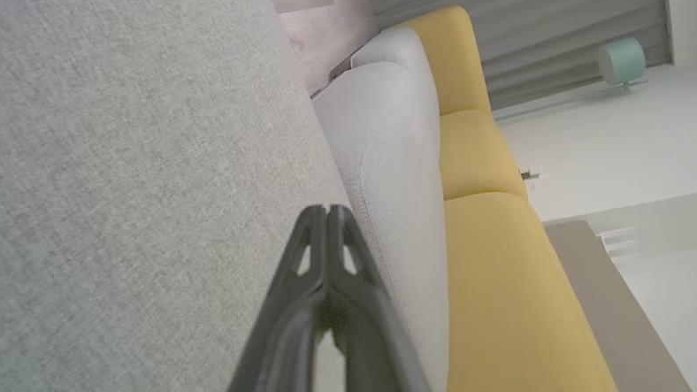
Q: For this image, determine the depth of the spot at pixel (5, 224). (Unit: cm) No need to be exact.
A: around 11 cm
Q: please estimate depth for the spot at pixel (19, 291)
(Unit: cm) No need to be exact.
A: around 11 cm
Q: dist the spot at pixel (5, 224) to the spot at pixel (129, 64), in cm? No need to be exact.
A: around 8 cm
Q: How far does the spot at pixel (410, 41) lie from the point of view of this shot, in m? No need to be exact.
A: around 2.20 m
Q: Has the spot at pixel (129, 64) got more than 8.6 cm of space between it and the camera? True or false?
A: true
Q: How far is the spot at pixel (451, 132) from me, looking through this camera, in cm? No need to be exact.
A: around 248 cm
